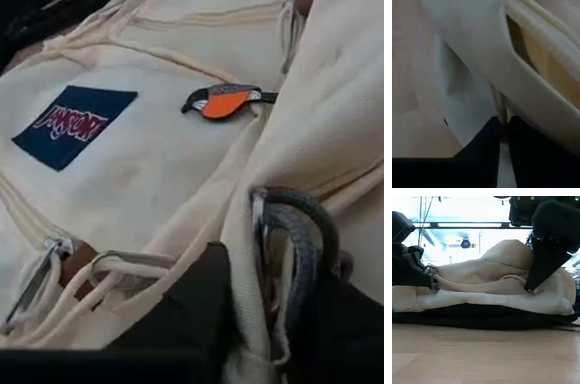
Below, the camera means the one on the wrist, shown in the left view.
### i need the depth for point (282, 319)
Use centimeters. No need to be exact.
The distance from the camera to point (282, 319) is 8 centimeters.

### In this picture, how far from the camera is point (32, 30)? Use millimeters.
The estimated depth of point (32, 30) from the camera is 645 millimeters.

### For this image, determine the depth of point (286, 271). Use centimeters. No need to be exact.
The z-distance from the camera to point (286, 271) is 8 centimeters.

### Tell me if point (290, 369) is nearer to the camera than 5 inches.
yes

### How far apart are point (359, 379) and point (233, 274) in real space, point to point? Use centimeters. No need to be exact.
Measured point to point, point (359, 379) and point (233, 274) are 4 centimeters apart.

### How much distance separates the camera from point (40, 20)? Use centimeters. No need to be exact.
Seen from the camera, point (40, 20) lies at a depth of 66 centimeters.

